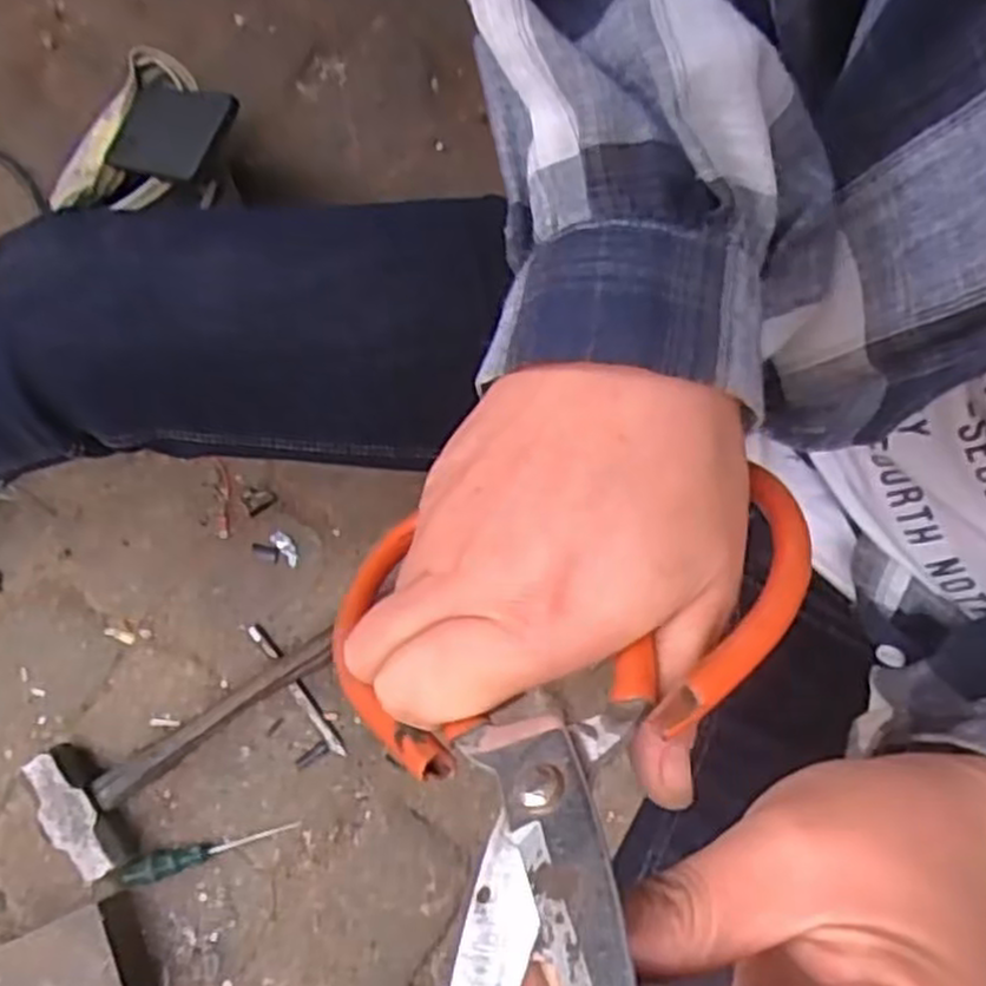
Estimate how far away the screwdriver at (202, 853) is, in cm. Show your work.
Edge pixels: (122, 886), (294, 822)
Physical size parallel to the image plane ≈ 14.2 cm
Apparent size = √((294 − 122)² + (886 − 822)²) = 184 px
Focal length ≈ 880 px
Depth = focal length × physical size / apparent size = 880 × 14.2 / 184 = 67.9 cm
